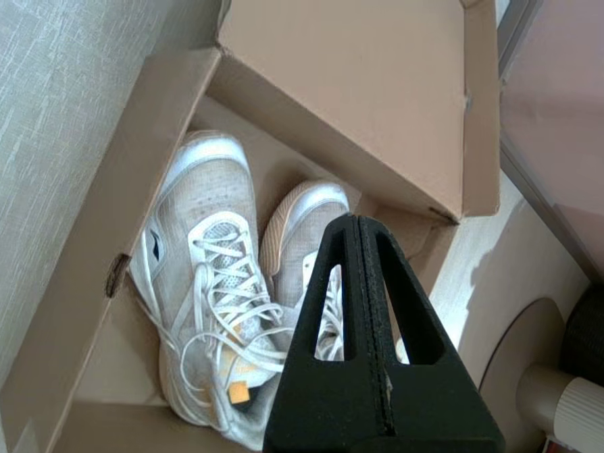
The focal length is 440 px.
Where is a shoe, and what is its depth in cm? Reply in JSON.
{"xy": [214, 314], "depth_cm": 34.5}
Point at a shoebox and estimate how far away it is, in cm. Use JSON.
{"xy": [349, 85], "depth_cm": 34.9}
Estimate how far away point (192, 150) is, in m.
0.32
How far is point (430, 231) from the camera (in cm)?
46.3
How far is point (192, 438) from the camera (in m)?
0.38
